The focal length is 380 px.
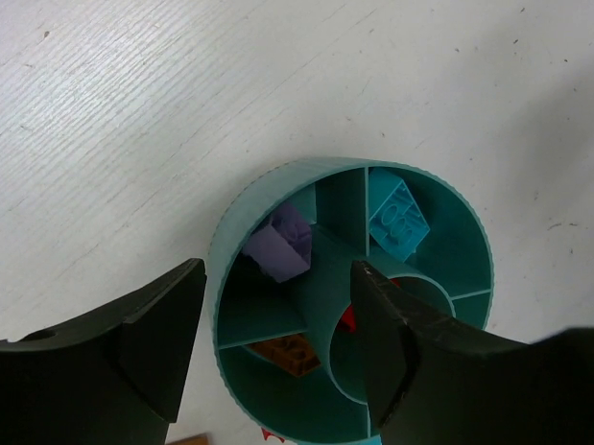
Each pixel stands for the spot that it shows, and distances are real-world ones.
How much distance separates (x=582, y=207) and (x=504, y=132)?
11.8 centimetres

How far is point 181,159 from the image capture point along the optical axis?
23.3 centimetres

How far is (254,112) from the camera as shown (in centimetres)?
24.0

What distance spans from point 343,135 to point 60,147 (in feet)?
0.573

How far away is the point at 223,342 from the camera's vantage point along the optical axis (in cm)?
16.5

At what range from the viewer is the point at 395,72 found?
0.262m

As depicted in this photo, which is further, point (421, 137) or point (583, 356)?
point (421, 137)

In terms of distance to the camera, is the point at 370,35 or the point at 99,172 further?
the point at 370,35

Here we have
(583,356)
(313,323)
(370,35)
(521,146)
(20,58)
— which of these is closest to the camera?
(583,356)

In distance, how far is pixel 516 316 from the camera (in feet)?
1.141

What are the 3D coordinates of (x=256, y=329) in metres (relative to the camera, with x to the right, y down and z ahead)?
(-0.019, 0.050, 0.175)

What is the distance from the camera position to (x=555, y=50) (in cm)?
29.7

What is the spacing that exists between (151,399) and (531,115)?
33.4 cm

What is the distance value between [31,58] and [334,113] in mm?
178

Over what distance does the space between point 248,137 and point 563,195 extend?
0.925 ft

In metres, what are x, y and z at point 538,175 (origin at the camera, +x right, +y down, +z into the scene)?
(0.204, -0.040, 0.319)

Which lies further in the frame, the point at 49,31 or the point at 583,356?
the point at 49,31

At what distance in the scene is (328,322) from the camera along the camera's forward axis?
0.503 ft

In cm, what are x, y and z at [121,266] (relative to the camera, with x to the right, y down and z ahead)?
(-11.1, 2.8, 23.5)

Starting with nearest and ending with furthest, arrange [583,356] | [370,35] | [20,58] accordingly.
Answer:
[583,356] < [20,58] < [370,35]

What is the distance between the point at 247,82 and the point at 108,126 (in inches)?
3.40

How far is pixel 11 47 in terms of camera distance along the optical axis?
0.195m

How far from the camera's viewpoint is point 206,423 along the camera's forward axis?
27.7cm
